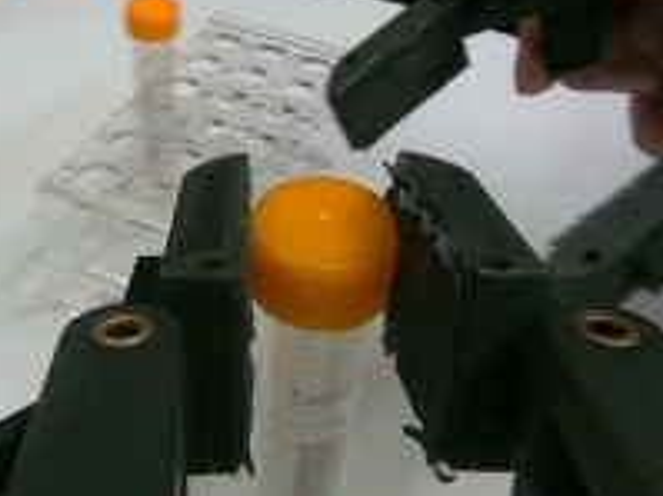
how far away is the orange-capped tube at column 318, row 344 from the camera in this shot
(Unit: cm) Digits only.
9.9

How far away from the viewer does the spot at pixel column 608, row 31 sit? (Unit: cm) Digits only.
21.3

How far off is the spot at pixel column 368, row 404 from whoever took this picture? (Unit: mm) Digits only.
302

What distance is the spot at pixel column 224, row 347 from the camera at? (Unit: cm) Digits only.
7.8

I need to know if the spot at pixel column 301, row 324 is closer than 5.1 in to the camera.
yes

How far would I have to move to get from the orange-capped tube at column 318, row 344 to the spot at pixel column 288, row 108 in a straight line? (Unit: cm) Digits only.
23.9

